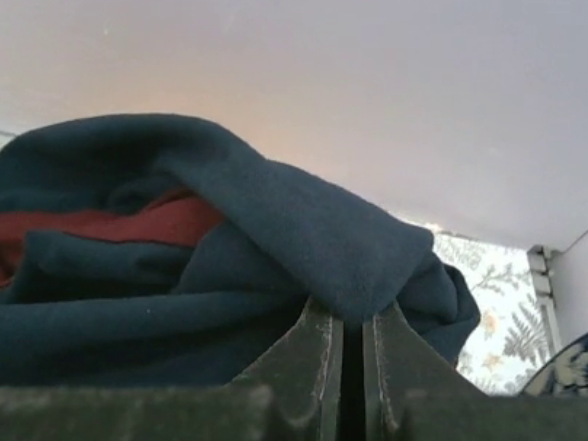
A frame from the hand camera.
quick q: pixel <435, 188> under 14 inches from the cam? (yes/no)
no
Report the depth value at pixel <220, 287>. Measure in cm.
Estimated at 13.9 centimeters.
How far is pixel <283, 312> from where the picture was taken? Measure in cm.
13.5 centimeters from the camera.
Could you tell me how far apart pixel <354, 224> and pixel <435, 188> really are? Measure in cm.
Roughly 48.6 centimeters.
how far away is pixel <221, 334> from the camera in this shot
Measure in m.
Depth: 0.139 meters.
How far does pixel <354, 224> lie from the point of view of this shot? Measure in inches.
5.0 inches, roughly.
